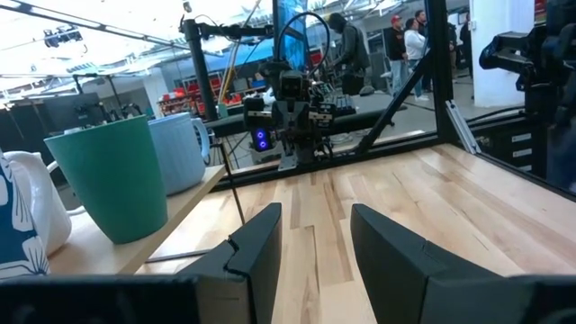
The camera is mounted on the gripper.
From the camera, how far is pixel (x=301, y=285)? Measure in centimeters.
Close to 32.1 centimeters.
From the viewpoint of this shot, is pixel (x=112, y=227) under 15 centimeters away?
Nope
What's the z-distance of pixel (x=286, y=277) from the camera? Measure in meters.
Roughly 0.340 meters from the viewpoint.
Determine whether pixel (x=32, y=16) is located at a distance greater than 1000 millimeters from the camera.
Yep
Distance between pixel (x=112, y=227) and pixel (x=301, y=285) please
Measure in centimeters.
Roughly 19.7 centimeters in a straight line.
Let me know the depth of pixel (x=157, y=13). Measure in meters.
About 3.816 meters from the camera.
